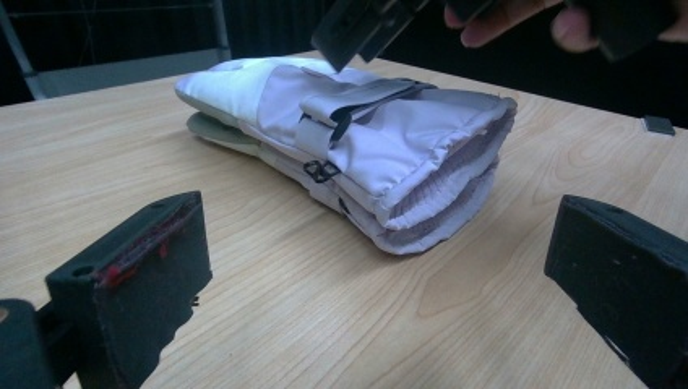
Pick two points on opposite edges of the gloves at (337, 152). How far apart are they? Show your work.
Real size: about 24.9 cm
Edges: (186, 122), (492, 184)
Apparent size = sqrt((492 - 186)^2 + (184 - 122)^2) = 312 px
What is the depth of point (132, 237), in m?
0.065
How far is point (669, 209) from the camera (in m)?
0.226
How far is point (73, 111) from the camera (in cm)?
37.2
